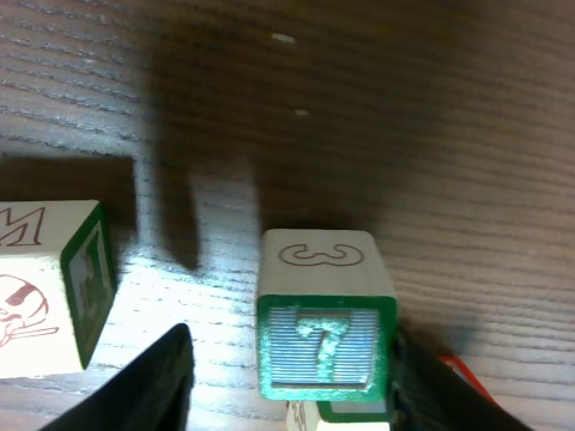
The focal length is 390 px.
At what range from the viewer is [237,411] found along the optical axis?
13.5cm

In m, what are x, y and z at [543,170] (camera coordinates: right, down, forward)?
(0.076, -0.013, 0.117)

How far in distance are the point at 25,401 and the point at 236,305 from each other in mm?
73

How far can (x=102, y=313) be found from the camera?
9.6 centimetres

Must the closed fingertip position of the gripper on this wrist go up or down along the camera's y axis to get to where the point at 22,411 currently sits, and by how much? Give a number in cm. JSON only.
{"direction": "down", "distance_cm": 2.8}

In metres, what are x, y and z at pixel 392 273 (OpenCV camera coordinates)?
(0.033, 0.018, 0.123)

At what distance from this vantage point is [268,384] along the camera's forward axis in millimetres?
88

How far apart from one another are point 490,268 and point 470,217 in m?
0.022

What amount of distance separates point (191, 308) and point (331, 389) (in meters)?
0.049

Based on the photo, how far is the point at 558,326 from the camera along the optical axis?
0.472 feet

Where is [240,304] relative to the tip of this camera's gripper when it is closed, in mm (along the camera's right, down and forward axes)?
(-12, -7, 23)

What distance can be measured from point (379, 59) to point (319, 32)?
0.017m

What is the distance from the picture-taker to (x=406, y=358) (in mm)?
77

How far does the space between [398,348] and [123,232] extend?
7.4 cm

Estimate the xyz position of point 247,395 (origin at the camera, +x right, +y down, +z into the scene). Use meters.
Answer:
(-0.014, 0.062, 0.133)

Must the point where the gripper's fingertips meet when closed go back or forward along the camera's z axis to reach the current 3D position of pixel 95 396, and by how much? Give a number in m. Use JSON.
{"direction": "back", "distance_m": 0.034}

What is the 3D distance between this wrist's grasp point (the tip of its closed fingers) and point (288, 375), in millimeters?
8

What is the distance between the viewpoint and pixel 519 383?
15.3 cm

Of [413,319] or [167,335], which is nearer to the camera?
[167,335]

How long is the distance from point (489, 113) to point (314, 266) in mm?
65

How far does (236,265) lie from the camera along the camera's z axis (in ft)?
0.370

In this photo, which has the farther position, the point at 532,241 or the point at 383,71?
the point at 532,241

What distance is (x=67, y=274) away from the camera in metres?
0.077

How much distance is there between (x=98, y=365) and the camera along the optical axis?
119 millimetres

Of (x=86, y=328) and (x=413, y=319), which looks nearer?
(x=86, y=328)
